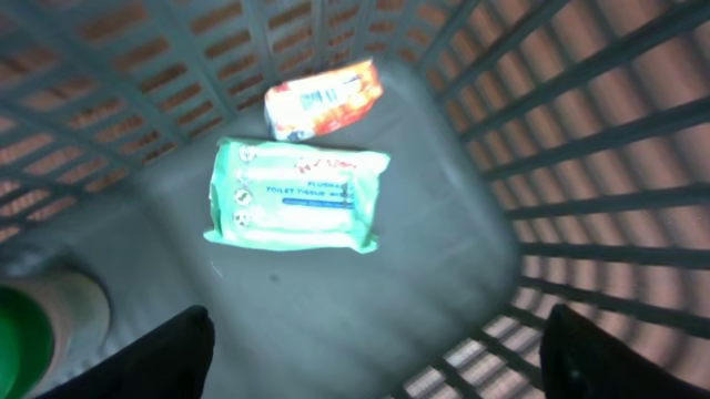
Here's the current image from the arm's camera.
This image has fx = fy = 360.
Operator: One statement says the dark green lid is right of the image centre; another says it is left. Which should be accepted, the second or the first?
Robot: the second
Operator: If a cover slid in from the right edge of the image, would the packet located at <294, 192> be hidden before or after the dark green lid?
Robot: before
